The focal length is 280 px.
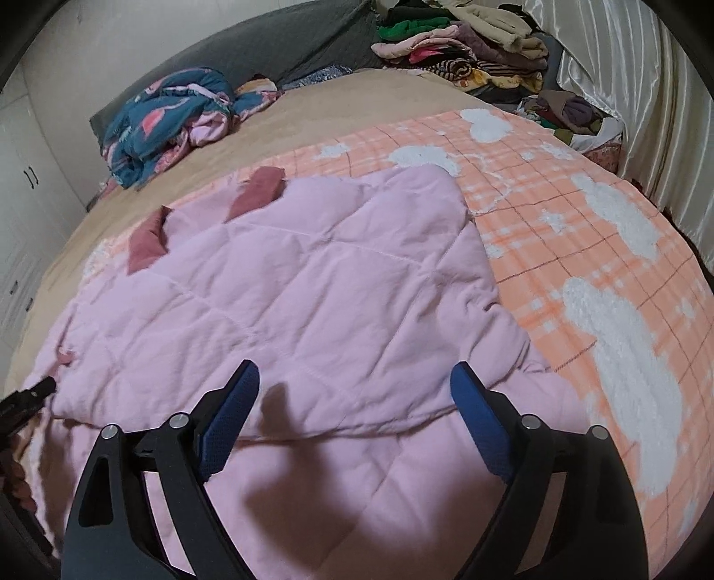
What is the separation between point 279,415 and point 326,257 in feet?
0.292

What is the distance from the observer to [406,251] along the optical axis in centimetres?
14.8

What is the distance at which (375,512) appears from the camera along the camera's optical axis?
0.297ft

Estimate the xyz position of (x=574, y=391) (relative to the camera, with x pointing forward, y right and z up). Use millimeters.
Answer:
(101, 113, -51)

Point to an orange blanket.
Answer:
(581, 250)

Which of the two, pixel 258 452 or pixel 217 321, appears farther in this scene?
pixel 217 321

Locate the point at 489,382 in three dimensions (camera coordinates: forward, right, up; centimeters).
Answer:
(11.1, 6.1, -4.1)

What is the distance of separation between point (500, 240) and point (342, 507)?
0.222 metres

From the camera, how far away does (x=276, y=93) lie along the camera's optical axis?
101.1 cm

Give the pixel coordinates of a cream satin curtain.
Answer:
(624, 89)

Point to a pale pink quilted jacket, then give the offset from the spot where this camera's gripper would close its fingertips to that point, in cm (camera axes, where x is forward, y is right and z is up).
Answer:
[286, 286], offset (2.1, -4.0, 4.0)

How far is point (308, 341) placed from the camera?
127mm

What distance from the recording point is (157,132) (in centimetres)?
67.3

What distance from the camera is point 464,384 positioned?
96 millimetres

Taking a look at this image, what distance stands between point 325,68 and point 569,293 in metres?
1.743

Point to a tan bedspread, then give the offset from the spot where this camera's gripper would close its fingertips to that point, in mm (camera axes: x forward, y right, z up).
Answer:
(313, 116), offset (482, -116, 506)

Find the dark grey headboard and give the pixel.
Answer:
(276, 45)

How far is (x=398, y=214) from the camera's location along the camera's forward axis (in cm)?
16.8

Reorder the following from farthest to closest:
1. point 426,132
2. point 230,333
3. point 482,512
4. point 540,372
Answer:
1. point 426,132
2. point 230,333
3. point 540,372
4. point 482,512

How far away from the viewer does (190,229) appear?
288 mm

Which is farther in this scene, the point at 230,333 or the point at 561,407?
the point at 230,333

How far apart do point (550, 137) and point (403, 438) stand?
20.41 inches
